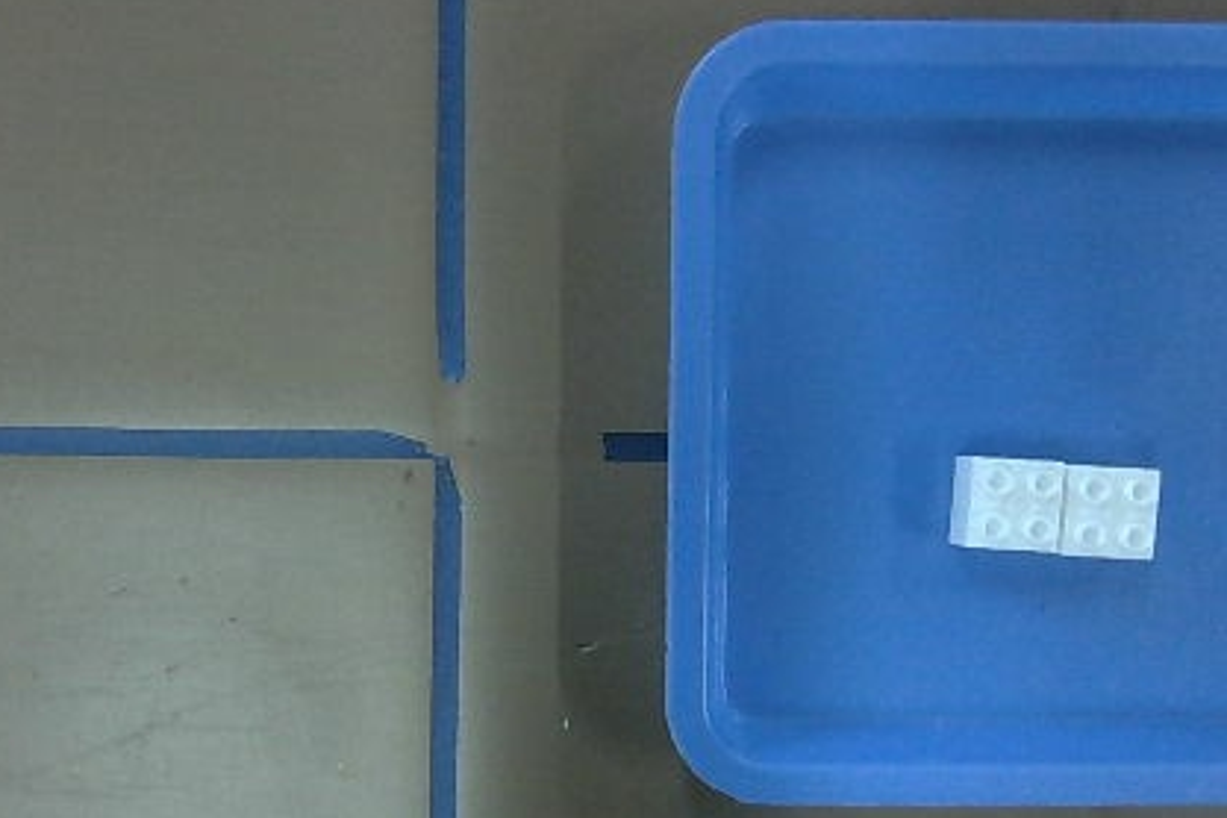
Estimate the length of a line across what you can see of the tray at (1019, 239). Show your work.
Actual size ≈ 26.4 cm
Edges: (1044, 25), (1044, 801)
Apparent size = 801 − 25 = 776 px
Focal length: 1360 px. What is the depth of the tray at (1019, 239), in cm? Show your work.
Depth = focal length × actual size / apparent size = 1360 × 26.4 / 776 = 46.3 cm
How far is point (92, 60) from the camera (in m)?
0.484
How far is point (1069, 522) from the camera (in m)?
0.478
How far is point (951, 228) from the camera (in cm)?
48.9
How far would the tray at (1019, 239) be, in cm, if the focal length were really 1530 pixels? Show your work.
Depth = focal length × actual size / apparent size = 1530 × 26.4 / 776 = 52.1 cm
